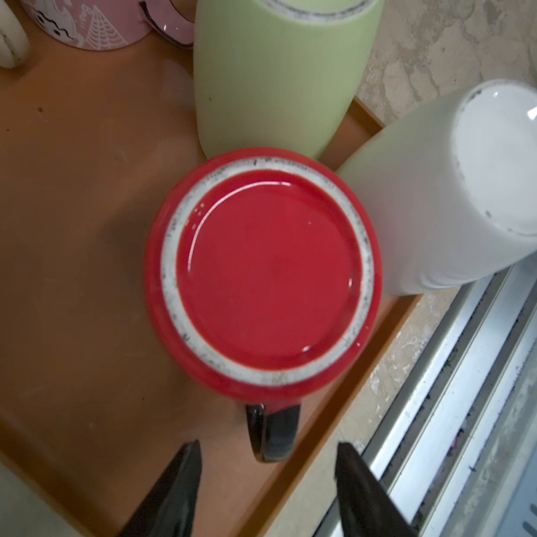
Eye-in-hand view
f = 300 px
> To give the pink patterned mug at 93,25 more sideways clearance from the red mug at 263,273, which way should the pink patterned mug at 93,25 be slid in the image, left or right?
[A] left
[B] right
A
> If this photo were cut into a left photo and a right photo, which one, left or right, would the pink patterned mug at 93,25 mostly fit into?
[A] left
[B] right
A
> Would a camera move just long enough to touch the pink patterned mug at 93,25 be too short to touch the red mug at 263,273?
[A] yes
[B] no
B
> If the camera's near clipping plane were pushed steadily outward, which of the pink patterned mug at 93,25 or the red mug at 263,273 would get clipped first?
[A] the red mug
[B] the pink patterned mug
A
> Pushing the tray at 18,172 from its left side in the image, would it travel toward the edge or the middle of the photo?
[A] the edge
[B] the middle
B
